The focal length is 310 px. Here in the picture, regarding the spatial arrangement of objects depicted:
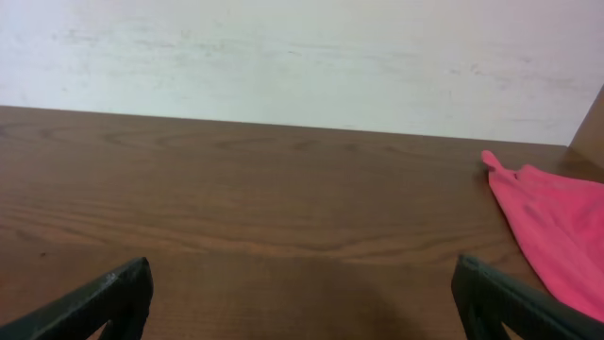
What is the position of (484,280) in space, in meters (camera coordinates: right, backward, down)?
(0.049, -0.080, 0.029)

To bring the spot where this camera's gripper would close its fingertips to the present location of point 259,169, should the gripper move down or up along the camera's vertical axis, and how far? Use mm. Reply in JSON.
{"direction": "up", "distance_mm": 34}

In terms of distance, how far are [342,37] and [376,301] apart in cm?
42.5

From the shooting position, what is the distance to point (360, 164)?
19.57 inches

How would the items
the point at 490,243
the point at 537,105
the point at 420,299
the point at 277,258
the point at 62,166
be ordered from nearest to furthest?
the point at 420,299, the point at 277,258, the point at 490,243, the point at 62,166, the point at 537,105

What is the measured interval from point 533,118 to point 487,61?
0.158m

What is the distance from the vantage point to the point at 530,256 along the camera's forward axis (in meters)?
0.338

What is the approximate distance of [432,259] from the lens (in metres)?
0.330

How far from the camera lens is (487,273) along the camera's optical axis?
0.079 m

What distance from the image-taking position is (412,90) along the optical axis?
56.7 cm

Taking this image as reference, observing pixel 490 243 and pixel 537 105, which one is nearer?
pixel 490 243

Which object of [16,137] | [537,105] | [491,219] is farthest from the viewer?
[537,105]

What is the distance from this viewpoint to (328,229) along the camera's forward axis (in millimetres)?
362

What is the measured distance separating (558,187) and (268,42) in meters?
0.512

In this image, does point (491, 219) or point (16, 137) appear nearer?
point (491, 219)

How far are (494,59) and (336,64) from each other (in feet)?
0.909

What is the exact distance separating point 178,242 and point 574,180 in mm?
578

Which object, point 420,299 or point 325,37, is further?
point 325,37

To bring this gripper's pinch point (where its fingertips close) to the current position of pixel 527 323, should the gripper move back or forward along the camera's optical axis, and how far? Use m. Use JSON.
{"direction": "back", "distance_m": 0.029}

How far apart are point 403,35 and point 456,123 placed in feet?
0.669

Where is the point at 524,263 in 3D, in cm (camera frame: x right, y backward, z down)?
(24.6, -33.2, 10.4)

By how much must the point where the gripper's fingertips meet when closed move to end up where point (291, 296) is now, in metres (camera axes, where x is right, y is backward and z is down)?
(-0.007, -0.185, 0.082)

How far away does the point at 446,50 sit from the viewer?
531 mm

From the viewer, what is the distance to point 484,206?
1.377 ft

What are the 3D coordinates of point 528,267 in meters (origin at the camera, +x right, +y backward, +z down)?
(0.247, -0.327, 0.107)

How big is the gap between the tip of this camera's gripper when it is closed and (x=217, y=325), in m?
0.196

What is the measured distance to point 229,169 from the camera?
1.512ft
